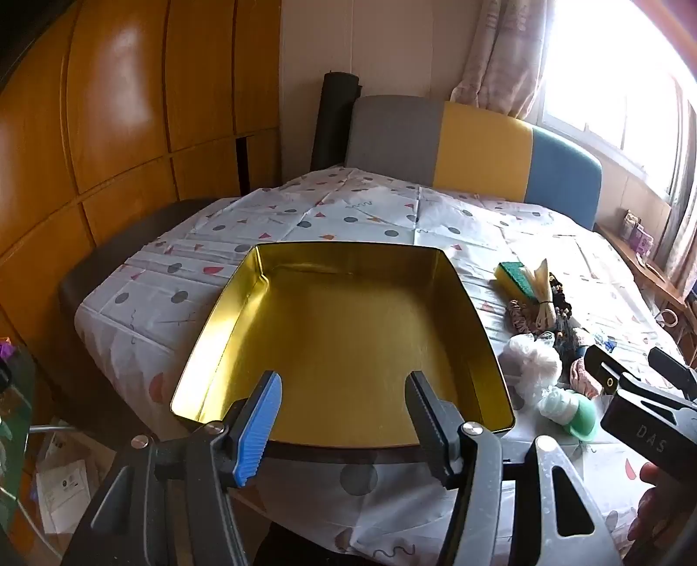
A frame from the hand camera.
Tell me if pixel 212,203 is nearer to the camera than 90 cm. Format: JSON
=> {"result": true}
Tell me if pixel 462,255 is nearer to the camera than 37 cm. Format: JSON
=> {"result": false}
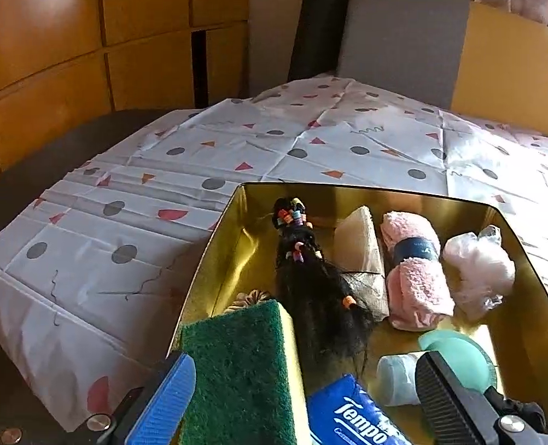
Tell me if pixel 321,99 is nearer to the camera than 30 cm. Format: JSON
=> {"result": false}
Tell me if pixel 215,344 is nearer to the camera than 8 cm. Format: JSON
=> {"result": false}
